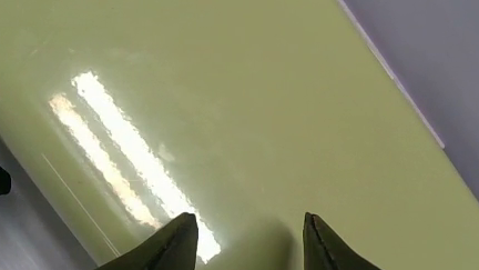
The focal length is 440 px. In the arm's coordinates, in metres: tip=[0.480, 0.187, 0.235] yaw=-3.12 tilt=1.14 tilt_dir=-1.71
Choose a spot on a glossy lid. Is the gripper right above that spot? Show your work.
Glossy lid: pixel (244, 69)
Going straight down, the gripper lands at: (240, 227)
Offset right in the picture ≈ -0.001 m
Offset up in the picture ≈ 0.062 m
Picture right, in the arm's axes = (cos(yaw), sin(yaw)) = (cos(-3.12), sin(-3.12)) = (-1.000, -0.022)
Picture up, in the arm's axes = (-sin(yaw), cos(yaw)) = (0.022, -1.000)
Move = offset right * picture right + offset up * picture up = -0.001 * (-1.000, -0.022) + 0.062 * (0.022, -1.000) = (0.002, -0.062) m
Goal = tip + move = (0.480, 0.187) + (0.002, -0.062) = (0.482, 0.125) m
Length of the move = sqrt(0.002^2 + (-0.062)^2) = 0.062 m
Lined up (within 0.02 m)? 0.062 >= 0.02, so no
